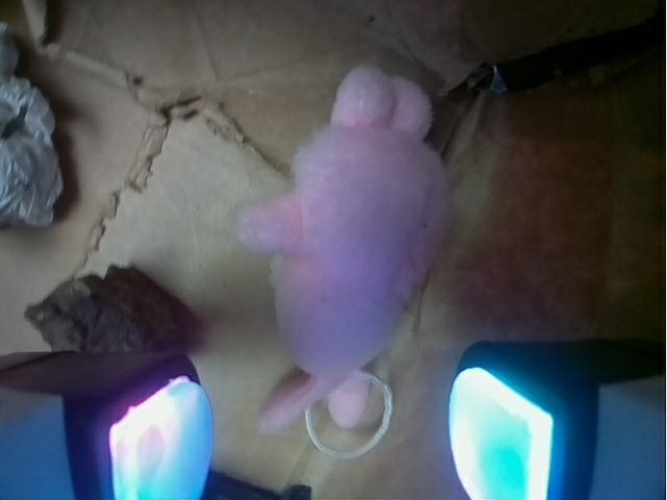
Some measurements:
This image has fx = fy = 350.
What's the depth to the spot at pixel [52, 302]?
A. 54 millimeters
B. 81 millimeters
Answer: B.
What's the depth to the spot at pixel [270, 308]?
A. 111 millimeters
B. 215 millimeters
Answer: A.
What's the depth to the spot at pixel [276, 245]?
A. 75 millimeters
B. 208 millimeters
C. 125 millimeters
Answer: A.
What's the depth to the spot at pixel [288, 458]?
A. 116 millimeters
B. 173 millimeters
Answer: A.
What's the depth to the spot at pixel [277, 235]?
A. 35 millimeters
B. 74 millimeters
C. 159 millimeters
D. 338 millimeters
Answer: B.
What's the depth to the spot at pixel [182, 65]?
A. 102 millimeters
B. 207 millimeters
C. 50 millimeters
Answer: A.
